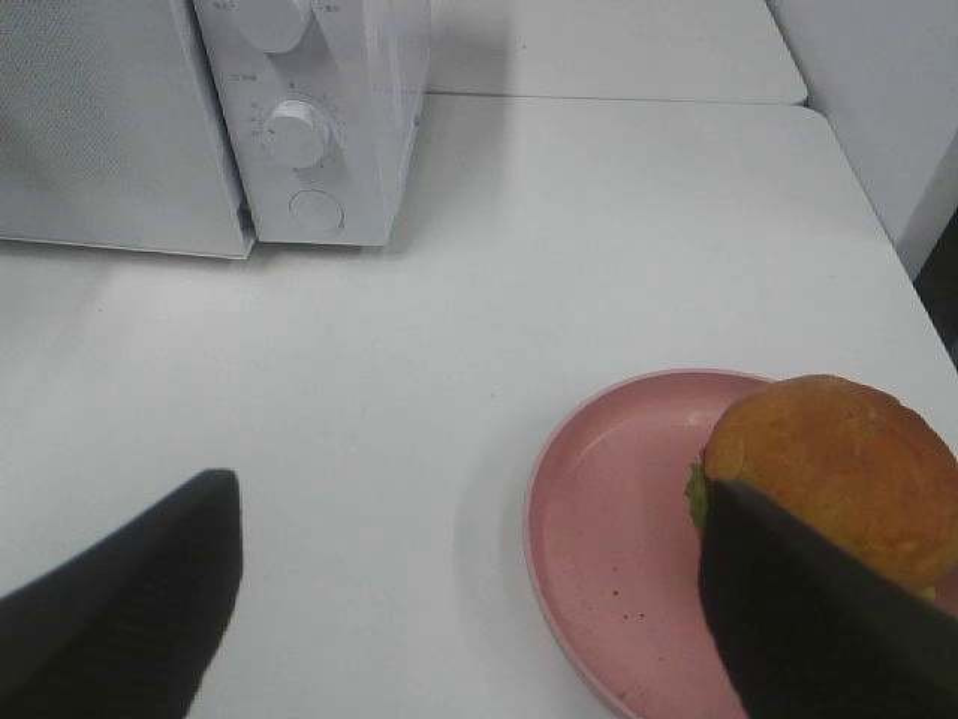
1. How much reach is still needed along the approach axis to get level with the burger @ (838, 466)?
~15.1 cm
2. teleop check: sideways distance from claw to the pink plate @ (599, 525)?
Right by 6.6 cm
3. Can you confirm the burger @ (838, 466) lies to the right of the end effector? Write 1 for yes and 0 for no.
1
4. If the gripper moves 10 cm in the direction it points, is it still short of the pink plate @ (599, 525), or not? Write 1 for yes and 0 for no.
1
